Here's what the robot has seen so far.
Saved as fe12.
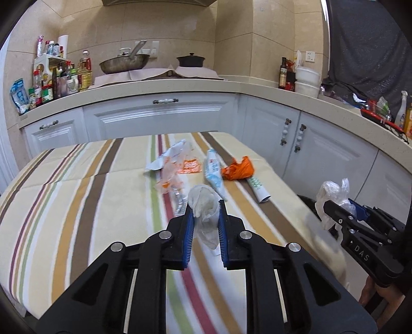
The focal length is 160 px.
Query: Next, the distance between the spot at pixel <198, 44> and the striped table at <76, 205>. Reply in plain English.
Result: The direct distance between the spot at pixel <198, 44> and the striped table at <76, 205> works out to 1.382 m.
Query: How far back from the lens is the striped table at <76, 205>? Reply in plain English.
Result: Relative to the camera, the striped table at <76, 205> sits at a depth of 0.203 m.
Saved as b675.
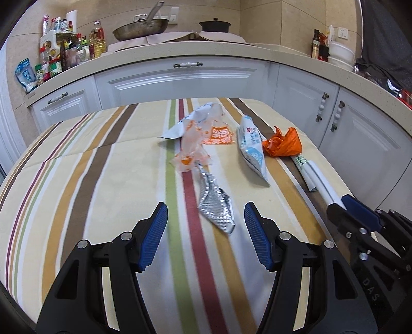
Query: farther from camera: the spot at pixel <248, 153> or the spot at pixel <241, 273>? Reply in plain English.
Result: Of the spot at pixel <248, 153> and the spot at pixel <241, 273>, the one with the larger depth is the spot at pixel <248, 153>.
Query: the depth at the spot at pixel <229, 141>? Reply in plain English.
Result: The depth of the spot at pixel <229, 141> is 0.238 m.
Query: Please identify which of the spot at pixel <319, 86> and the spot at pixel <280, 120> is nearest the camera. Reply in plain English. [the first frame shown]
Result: Out of the spot at pixel <319, 86> and the spot at pixel <280, 120>, closest to the camera is the spot at pixel <280, 120>.
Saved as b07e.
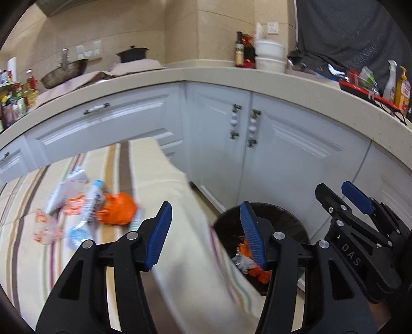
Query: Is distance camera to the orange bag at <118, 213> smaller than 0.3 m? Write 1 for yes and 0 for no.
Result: 1
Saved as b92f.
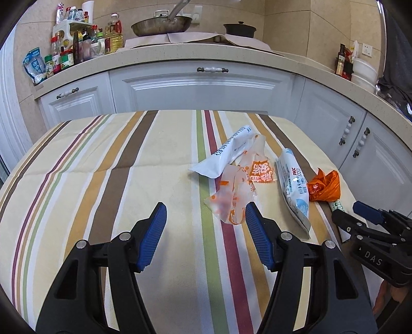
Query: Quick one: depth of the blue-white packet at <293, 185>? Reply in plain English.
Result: The image puts the blue-white packet at <293, 185> at a depth of 0.168 m.
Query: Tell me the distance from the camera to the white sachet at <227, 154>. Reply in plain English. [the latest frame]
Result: The white sachet at <227, 154> appears at a camera distance of 0.201 m.
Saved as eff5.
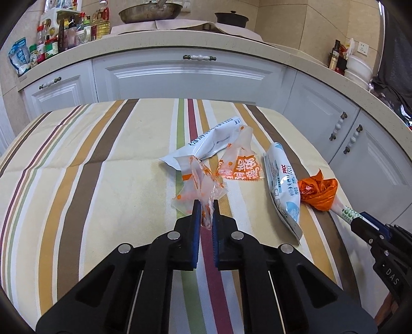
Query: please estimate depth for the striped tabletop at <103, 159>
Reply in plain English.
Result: The camera sees the striped tabletop at <103, 159> at a depth of 0.182 m.
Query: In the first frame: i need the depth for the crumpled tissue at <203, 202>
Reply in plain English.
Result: Looking through the camera, the crumpled tissue at <203, 202> is about 0.123 m away.
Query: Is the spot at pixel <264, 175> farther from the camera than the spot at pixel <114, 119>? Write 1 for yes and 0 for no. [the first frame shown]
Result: 0
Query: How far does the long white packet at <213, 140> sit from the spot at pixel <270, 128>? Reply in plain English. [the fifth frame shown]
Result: The direct distance between the spot at pixel <270, 128> and the long white packet at <213, 140> works out to 0.158 m.
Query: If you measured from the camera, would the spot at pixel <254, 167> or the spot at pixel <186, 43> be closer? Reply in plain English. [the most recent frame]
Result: Between the spot at pixel <254, 167> and the spot at pixel <186, 43>, the lens is nearest to the spot at pixel <254, 167>.
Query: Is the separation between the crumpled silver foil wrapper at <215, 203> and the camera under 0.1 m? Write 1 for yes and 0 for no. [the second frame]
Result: 0
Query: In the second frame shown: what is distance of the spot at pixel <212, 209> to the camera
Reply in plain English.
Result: From the lens, the spot at pixel <212, 209> is about 0.140 m away.
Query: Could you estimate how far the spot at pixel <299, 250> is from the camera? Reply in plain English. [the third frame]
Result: From where the picture was taken, the spot at pixel <299, 250> is about 0.065 m away.
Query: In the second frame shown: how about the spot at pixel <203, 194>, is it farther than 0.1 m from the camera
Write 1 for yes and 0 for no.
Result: 1
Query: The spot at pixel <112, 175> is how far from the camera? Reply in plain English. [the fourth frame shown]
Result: In camera coordinates, the spot at pixel <112, 175> has a depth of 0.198 m.
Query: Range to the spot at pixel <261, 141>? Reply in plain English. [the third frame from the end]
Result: Looking through the camera, the spot at pixel <261, 141> is about 0.448 m away.
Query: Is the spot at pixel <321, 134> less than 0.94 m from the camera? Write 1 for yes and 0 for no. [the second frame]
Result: 1
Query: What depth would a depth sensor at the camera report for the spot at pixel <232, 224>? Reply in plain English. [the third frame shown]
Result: The spot at pixel <232, 224> has a depth from the camera of 0.448 m.
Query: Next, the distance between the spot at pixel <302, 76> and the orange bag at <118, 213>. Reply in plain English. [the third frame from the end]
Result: Going straight from the spot at pixel <302, 76> to the orange bag at <118, 213> covers 0.979 m.
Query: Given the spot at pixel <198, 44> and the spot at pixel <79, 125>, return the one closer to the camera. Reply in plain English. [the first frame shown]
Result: Comparing how far the spot at pixel <198, 44> and the spot at pixel <79, 125> are from the camera, the nearer is the spot at pixel <79, 125>.
